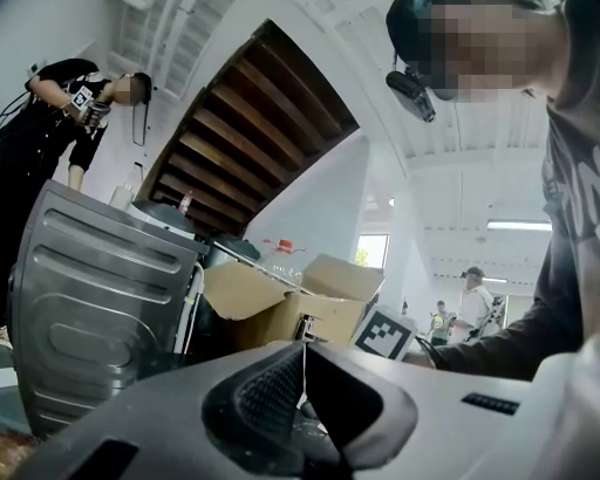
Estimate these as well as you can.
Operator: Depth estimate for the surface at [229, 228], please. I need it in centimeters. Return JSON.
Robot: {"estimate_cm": 242.3}
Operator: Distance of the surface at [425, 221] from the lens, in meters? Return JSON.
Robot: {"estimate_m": 2.936}
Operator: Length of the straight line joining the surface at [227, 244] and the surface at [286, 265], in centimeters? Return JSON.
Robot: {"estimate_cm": 86.2}
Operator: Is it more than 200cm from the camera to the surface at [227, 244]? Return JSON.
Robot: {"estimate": false}
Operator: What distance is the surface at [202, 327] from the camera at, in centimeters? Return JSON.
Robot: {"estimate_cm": 120.9}
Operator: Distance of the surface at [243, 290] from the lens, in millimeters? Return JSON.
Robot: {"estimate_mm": 592}
